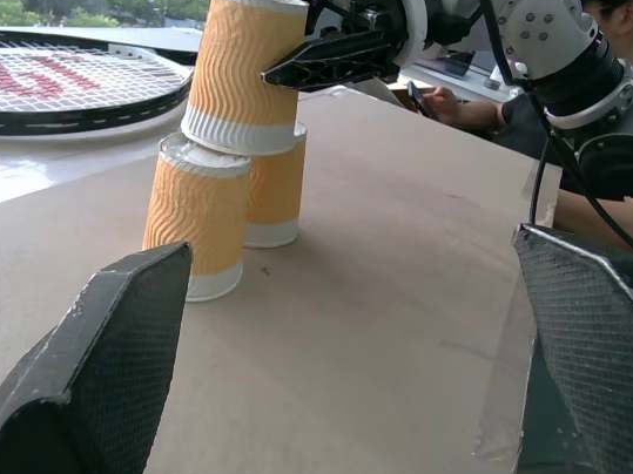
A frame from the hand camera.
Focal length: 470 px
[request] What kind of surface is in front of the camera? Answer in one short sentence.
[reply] It is a flat, plain brownish tabletop.
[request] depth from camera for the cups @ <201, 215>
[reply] roughly 23.7 centimetres
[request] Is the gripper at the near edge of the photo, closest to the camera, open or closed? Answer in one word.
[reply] Open
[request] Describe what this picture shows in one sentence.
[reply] A robot arm holds an orange and white paper cup on top of two others, seen from between the dark fingers of another gripper, with a racket and a person in the background.
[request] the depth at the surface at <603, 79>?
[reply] roughly 32.8 centimetres
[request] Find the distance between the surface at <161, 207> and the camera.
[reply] roughly 24.0 centimetres
